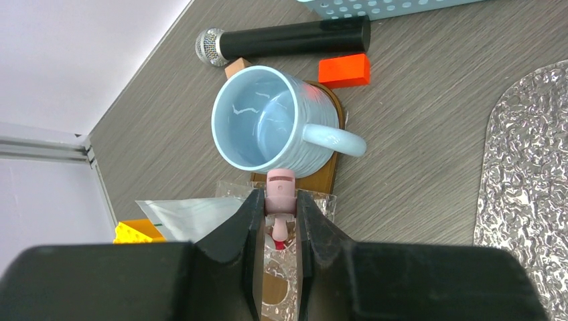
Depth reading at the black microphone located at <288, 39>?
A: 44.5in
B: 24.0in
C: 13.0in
C
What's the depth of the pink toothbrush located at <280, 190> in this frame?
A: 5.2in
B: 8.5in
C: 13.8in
A
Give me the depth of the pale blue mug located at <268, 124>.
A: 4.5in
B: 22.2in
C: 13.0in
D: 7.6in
C
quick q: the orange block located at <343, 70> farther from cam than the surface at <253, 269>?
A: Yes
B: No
A
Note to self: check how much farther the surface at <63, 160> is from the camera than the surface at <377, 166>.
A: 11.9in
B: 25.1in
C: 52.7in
A
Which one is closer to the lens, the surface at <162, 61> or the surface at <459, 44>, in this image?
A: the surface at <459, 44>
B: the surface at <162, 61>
A
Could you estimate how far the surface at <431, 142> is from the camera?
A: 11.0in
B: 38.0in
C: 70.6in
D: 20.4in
A
